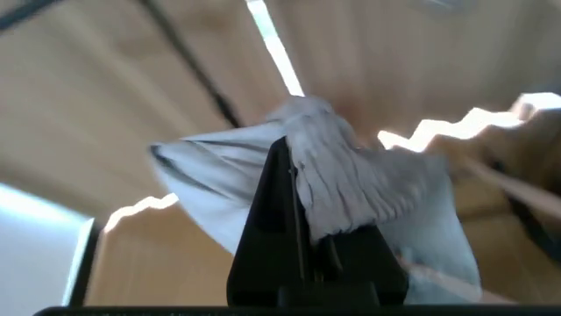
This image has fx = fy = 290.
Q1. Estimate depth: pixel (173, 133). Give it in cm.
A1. 105.7

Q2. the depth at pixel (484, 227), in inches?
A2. 39.9

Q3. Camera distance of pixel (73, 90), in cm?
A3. 84.2

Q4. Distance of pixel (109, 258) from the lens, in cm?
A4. 153.9

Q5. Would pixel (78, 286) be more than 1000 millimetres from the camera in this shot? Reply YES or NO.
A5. YES

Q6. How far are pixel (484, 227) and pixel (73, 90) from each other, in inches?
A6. 56.5

